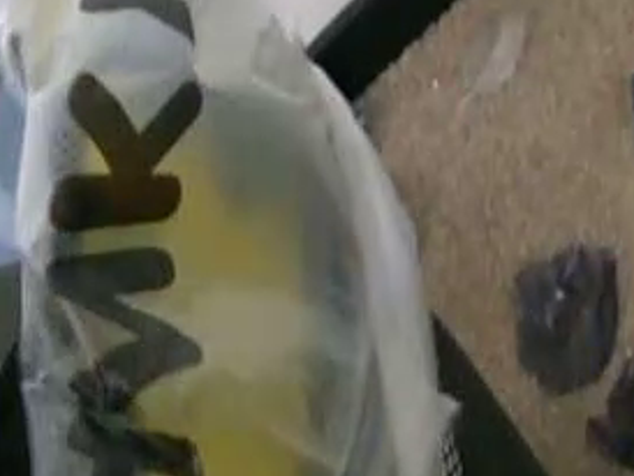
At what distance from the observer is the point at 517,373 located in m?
0.394

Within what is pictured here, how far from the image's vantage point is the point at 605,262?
382mm

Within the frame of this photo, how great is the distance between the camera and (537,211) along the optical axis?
0.416 metres

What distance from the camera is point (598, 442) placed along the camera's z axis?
1.167 feet

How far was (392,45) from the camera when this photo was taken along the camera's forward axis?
0.511 metres

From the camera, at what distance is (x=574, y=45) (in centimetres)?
43.8

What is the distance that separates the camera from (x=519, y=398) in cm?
38.9

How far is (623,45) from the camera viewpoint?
41.7 cm
